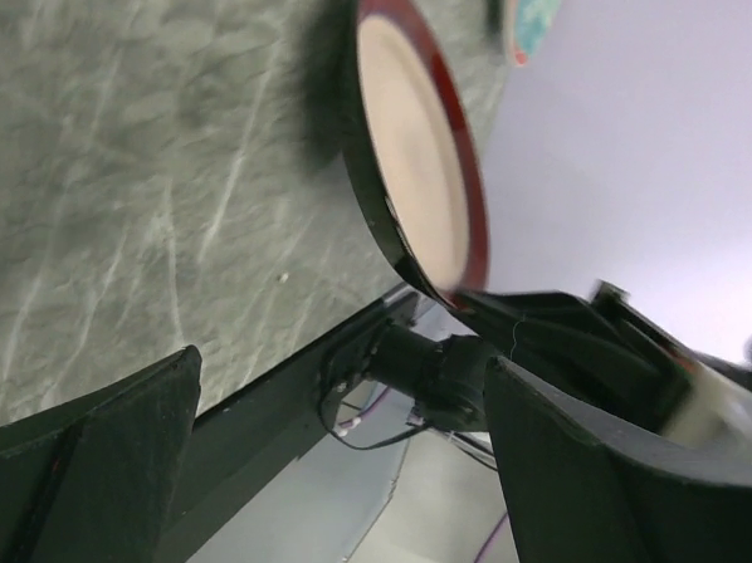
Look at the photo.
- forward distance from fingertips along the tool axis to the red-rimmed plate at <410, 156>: 8.1 in
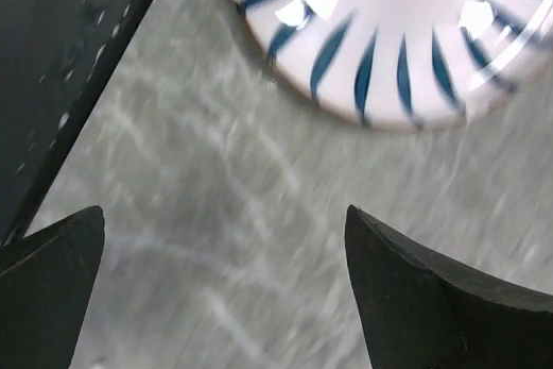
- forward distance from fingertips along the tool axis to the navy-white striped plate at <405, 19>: 4.6 in
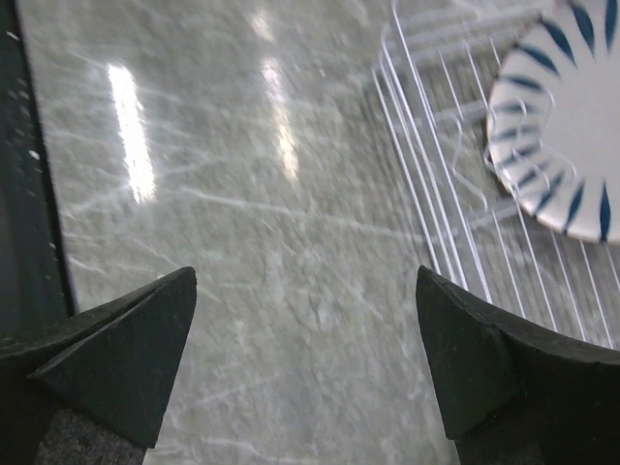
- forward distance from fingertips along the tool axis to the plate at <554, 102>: 8.7 in
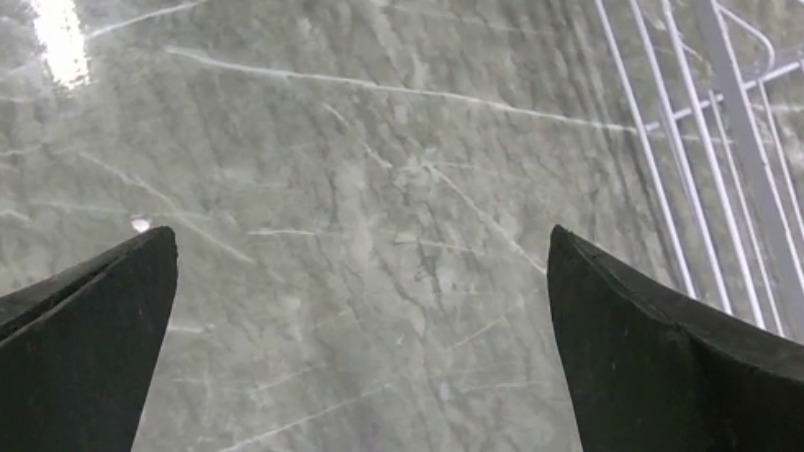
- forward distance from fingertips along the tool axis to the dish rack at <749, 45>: 8.0 in
